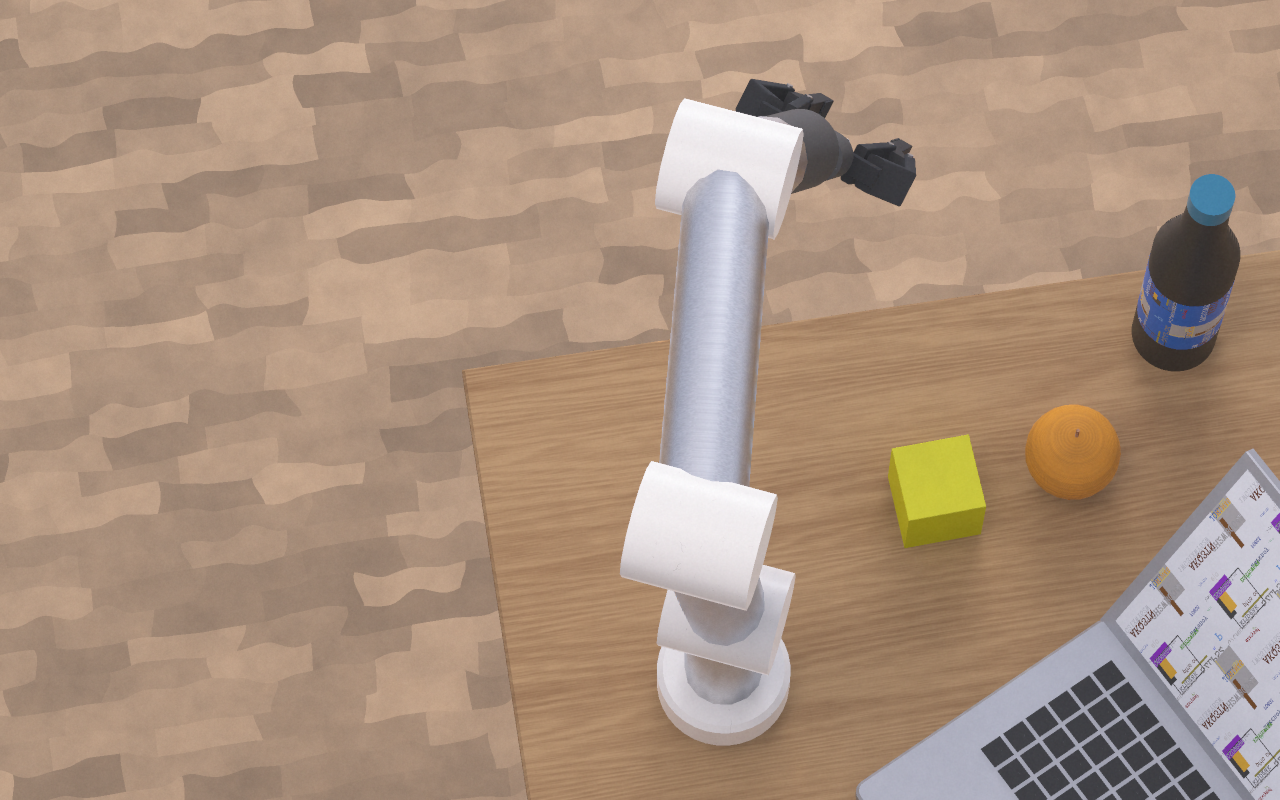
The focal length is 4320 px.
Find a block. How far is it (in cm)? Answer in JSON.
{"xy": [936, 491], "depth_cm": 295.3}
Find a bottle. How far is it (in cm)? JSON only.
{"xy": [1188, 280], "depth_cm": 290.9}
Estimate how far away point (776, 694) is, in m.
2.92
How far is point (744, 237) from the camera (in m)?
2.57
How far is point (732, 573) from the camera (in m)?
2.45
